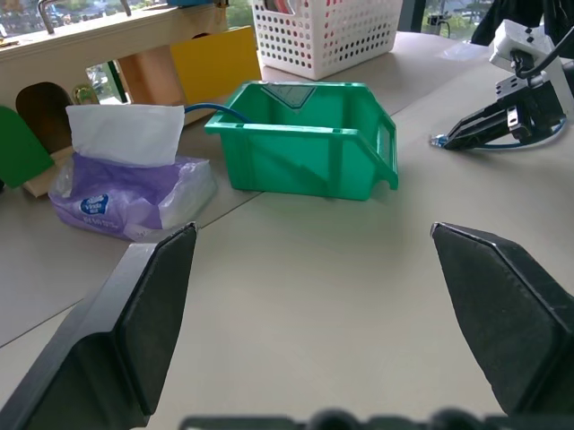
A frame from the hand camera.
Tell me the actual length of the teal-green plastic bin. about 17.2 cm
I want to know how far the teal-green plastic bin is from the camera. about 30.4 cm
